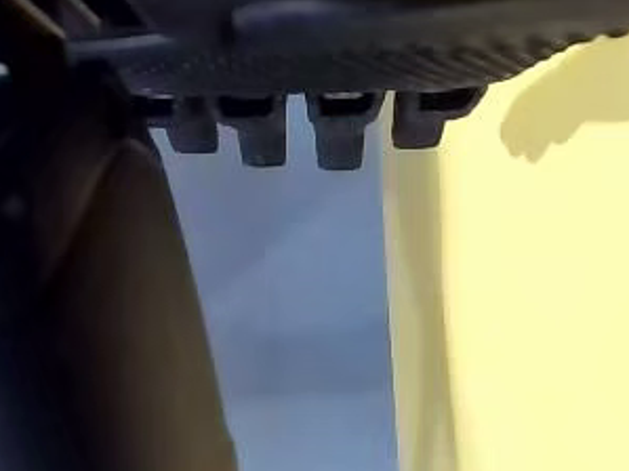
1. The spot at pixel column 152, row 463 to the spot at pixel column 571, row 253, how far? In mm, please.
172
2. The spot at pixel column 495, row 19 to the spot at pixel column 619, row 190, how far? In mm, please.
135
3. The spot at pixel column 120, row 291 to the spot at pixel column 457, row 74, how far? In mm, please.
50
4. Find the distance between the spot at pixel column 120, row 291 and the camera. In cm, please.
5.8
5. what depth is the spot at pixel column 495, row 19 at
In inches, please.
2.4
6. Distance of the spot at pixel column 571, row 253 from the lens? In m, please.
0.204
